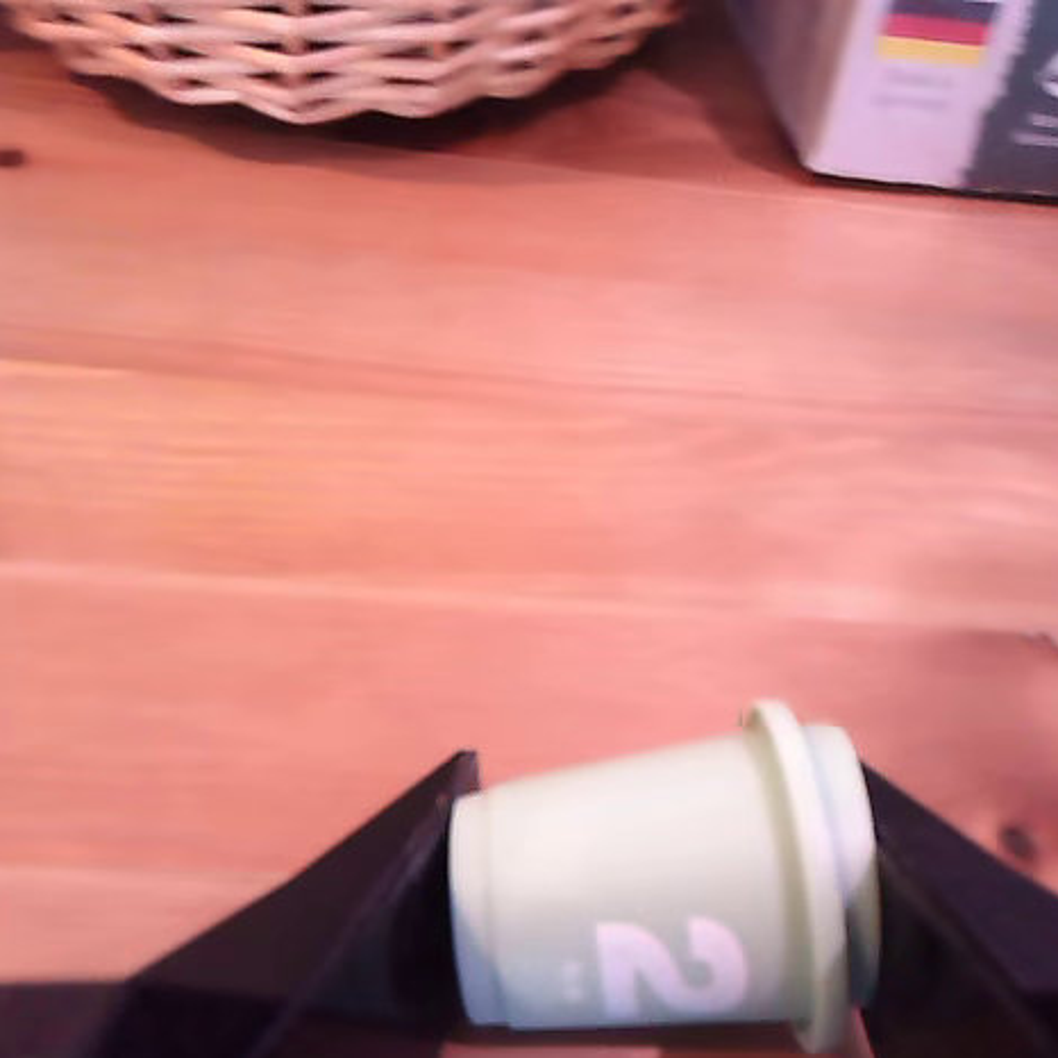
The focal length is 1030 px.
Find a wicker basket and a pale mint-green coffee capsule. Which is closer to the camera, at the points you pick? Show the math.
Wicker basket: at (325, 46), depth ≈ 22.5 cm
Pale mint-green coffee capsule: at (655, 888), depth ≈ 10.2 cm
Depths: 10.2 < 22.5
Closer to the camera: pale mint-green coffee capsule
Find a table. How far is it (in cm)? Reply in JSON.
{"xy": [552, 455], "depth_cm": 18.8}
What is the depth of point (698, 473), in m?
0.189
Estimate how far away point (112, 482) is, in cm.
17.1
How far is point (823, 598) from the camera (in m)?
0.172
